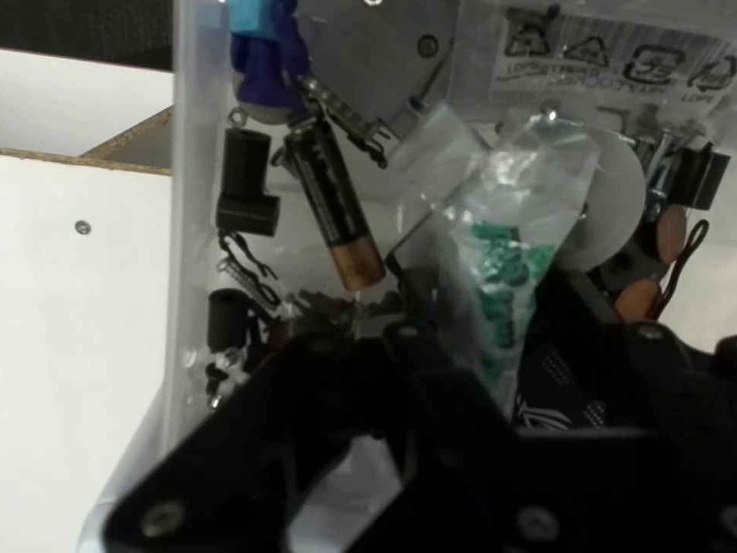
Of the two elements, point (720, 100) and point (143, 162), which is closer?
point (720, 100)

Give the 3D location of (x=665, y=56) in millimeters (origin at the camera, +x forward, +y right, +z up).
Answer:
(132, 71, 53)

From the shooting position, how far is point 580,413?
17.9cm

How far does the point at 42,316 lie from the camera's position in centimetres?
31.8

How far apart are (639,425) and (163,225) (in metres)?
0.252

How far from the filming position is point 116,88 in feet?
1.812

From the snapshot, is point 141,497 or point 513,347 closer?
point 141,497

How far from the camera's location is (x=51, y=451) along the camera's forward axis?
0.363 meters

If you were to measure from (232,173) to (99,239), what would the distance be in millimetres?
172

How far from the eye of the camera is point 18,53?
1.778ft

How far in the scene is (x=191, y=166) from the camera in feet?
0.452

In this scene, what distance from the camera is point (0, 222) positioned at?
29.3cm

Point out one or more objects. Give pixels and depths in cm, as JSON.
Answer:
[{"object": "printed plastic bag", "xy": [612, 61], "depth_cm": 13.7}]

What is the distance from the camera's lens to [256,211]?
0.162 meters

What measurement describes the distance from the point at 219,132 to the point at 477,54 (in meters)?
0.070

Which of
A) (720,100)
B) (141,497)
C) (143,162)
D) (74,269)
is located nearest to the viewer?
(141,497)

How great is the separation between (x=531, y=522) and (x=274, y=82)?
0.381 ft

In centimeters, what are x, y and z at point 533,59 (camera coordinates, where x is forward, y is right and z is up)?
(14.1, 4.2, 5.5)
